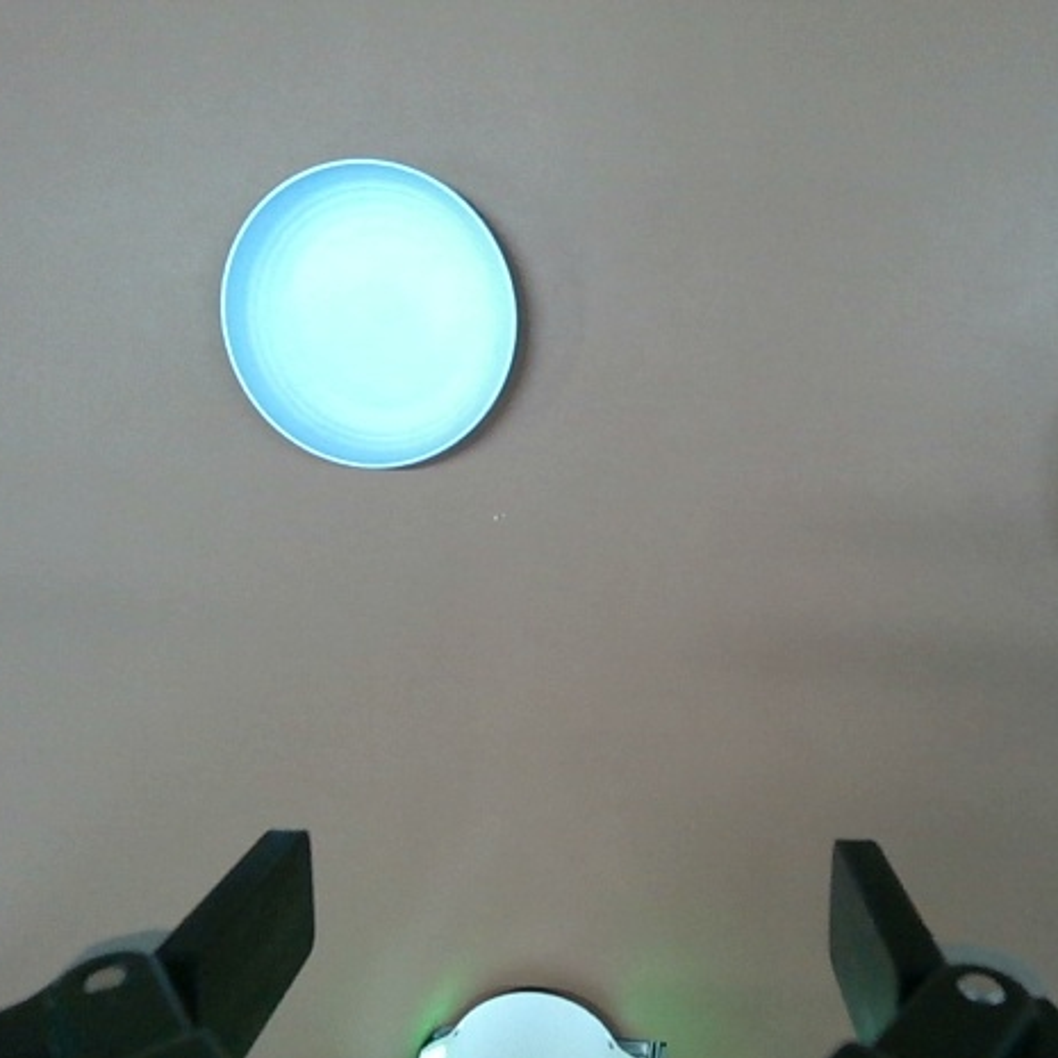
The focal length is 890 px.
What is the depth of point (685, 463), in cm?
61.9
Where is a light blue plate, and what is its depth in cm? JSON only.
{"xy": [372, 319], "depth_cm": 59.9}
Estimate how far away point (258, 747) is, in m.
0.674
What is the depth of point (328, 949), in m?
0.709
